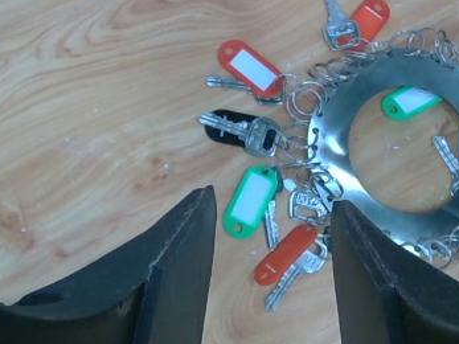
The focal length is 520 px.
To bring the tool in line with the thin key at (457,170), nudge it right.
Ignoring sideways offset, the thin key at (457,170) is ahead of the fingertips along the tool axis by 5 in.
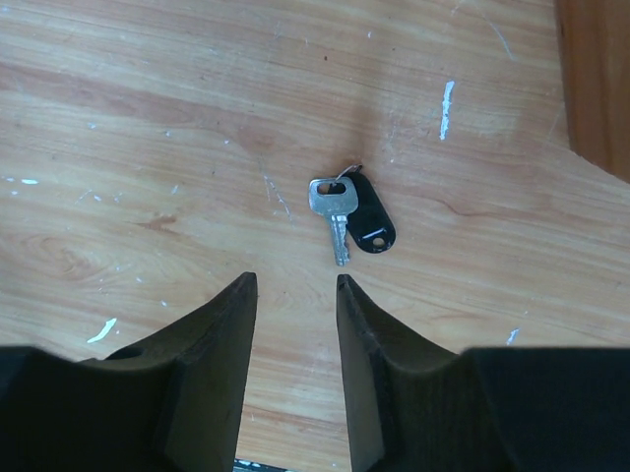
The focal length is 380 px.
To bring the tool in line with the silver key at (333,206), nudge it right.
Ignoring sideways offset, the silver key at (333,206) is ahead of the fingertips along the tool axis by 2 in.
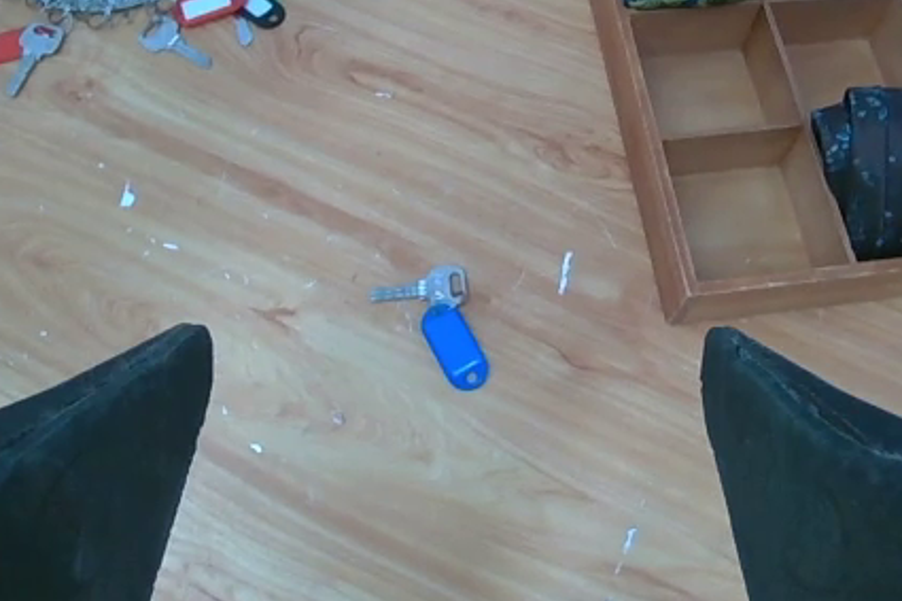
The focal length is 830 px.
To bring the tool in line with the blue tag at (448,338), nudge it left.
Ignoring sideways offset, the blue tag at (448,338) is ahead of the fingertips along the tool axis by 6 in.
